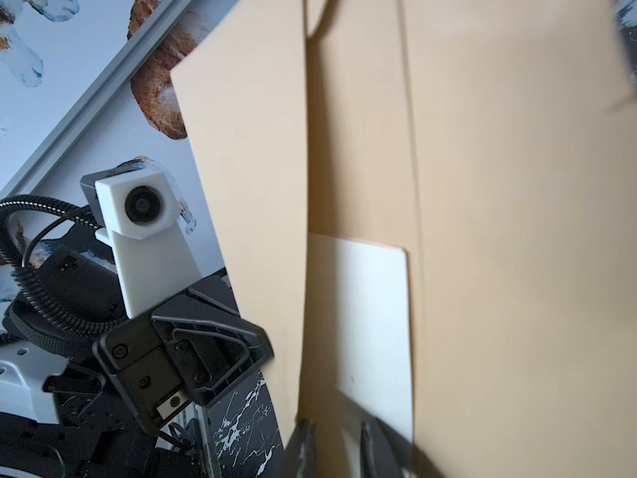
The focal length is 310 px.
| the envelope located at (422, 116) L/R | Right |
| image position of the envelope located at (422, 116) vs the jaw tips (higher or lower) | Higher |
